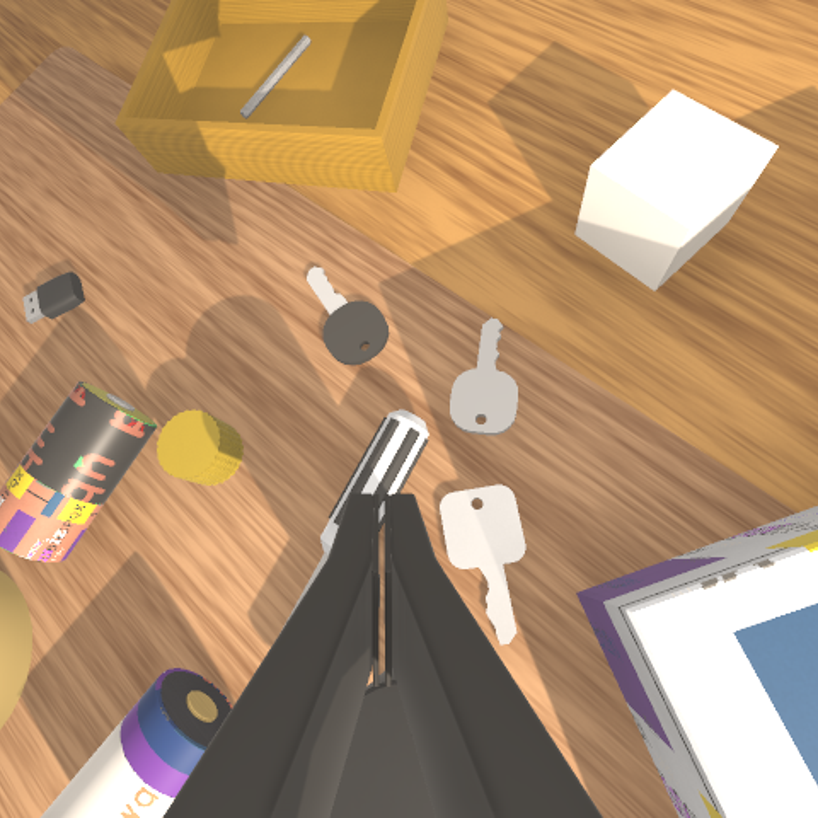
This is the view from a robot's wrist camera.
TCP to the key at (484, 389), side/vertical/depth components?
Options: right by 1 inch, then up by 0 inches, then forward by 4 inches | left by 1 inch, then up by 0 inches, then forward by 4 inches
Answer: right by 1 inch, then up by 0 inches, then forward by 4 inches
Estimate how far the battery at (67, 476) sits to the left or right of the gripper tips.
Options: right by 4 inches | left by 4 inches
Answer: left by 4 inches
In image space from the wrist cam, does the gripper go up or down toward the cube at (668, 186)?
Options: up | down
Answer: up
